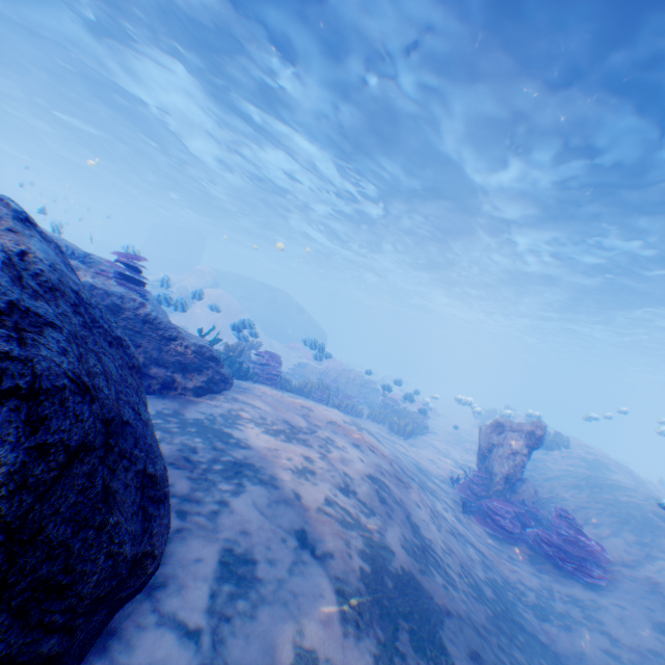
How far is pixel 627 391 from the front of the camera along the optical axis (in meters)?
79.5

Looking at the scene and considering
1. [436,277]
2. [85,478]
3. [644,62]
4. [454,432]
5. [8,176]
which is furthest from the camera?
[8,176]

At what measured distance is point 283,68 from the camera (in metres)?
12.9

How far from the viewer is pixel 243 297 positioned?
1438 inches

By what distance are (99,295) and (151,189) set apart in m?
40.0

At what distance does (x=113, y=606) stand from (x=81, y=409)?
4.58 feet

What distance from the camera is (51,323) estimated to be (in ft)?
5.30

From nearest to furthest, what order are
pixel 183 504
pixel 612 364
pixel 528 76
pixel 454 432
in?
pixel 183 504 < pixel 528 76 < pixel 454 432 < pixel 612 364

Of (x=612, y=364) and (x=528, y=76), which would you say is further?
(x=612, y=364)

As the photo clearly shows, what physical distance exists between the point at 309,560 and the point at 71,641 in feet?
6.80

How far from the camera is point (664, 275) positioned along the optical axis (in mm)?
19203

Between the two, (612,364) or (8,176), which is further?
(8,176)

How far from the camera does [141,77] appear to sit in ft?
54.5

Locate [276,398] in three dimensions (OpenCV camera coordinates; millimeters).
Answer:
(-1324, 1571, 7918)

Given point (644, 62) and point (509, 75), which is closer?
point (644, 62)

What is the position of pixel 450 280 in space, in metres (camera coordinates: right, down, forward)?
(12.25, -5.45, 34.53)

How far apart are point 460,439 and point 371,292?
41412 mm

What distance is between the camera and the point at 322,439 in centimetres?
610

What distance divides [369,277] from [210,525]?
45263 millimetres

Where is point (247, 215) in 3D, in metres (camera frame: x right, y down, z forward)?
(-9.03, -12.47, 35.47)

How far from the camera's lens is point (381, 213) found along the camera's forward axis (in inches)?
926

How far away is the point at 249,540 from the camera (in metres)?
3.12

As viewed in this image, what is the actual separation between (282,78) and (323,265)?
3530 centimetres
